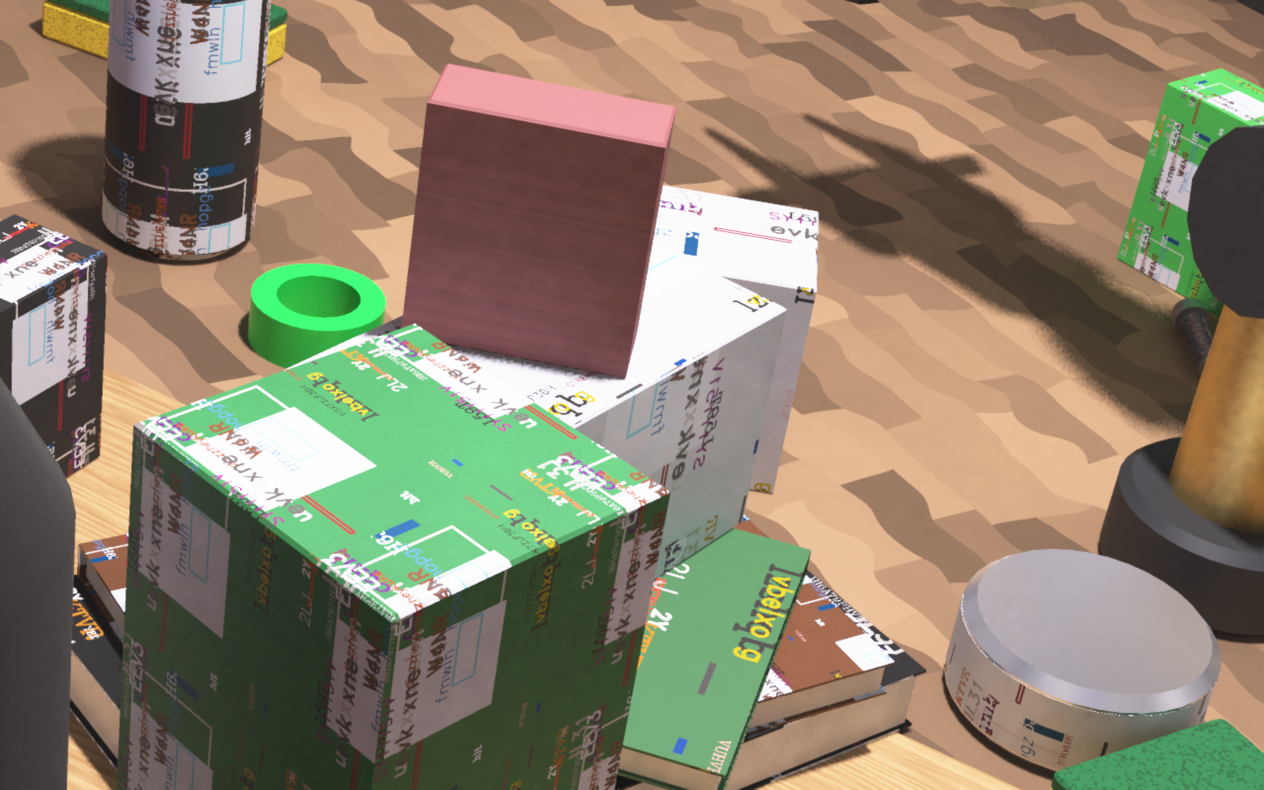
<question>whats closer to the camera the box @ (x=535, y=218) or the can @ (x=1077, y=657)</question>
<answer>box</answer>
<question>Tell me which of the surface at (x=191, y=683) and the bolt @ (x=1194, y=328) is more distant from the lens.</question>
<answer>bolt @ (x=1194, y=328)</answer>
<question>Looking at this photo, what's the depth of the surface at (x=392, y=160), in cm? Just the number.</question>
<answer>104.9</answer>
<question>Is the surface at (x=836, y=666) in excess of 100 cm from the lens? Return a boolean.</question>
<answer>false</answer>
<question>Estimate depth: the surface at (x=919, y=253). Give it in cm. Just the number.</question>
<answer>104.8</answer>
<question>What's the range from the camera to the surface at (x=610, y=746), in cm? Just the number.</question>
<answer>49.8</answer>
